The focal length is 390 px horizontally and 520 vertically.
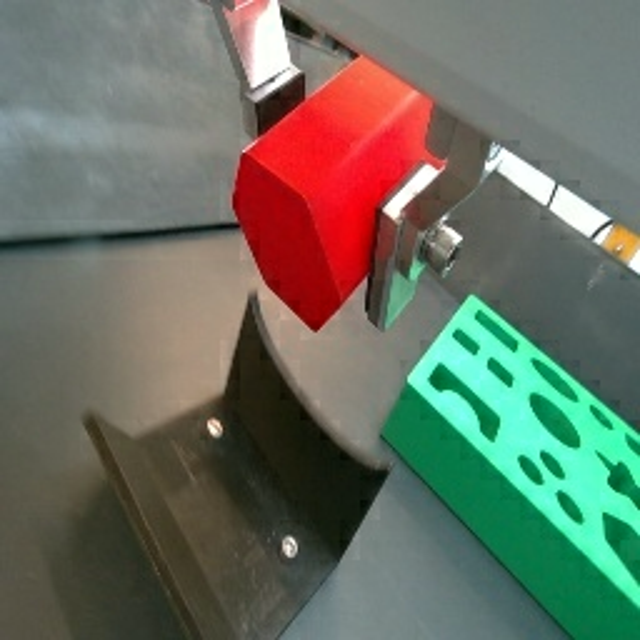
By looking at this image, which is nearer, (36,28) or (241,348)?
(241,348)

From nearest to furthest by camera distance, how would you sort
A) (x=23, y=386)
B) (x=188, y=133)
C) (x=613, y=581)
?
(x=23, y=386) < (x=613, y=581) < (x=188, y=133)

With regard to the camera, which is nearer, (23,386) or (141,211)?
(23,386)

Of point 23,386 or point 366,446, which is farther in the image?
point 366,446

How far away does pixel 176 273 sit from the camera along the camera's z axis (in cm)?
36.4

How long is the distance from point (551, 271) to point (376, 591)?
1.442 feet

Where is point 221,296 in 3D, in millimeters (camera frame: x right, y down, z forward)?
(-87, -17, 371)

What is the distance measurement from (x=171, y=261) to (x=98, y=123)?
4.43 inches

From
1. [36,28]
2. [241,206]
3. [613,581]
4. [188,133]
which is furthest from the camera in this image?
[188,133]

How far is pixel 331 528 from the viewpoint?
0.24m

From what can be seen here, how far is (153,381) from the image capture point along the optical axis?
277mm

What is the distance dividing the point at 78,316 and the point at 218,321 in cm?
10.8

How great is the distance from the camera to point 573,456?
13.32 inches

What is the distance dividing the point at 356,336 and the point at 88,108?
0.30m

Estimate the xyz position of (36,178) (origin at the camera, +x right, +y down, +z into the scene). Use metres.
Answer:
(-0.225, -0.086, 0.314)

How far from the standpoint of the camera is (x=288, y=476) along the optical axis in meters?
0.25

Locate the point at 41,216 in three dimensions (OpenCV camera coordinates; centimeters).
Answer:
(-22.0, -6.3, 31.3)

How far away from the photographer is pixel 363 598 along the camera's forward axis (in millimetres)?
237

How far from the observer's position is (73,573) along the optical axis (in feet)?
0.61

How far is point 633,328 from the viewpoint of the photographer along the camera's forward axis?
1.569 feet

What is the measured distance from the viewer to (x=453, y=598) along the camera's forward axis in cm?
26.2

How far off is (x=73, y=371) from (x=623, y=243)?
64.1 centimetres

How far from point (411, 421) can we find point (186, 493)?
17.9 centimetres
